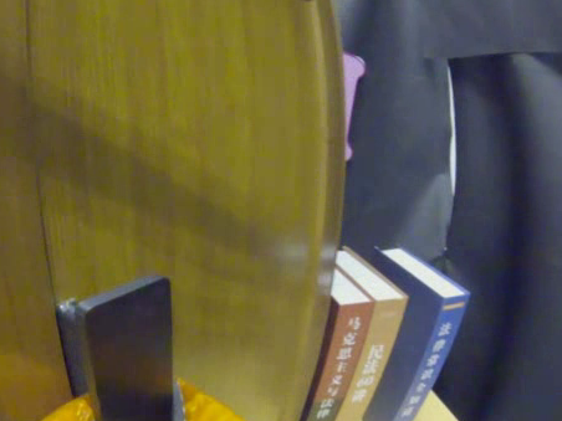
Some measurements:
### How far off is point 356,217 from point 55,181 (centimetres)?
Close to 91.9 cm.

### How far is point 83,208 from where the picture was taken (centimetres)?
The depth is 13.7 cm.

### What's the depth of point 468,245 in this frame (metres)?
It's 0.973 m away.

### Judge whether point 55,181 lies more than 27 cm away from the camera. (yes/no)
No

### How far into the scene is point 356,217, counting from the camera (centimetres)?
Around 100.3 cm.

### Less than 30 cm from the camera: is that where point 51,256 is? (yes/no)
Yes

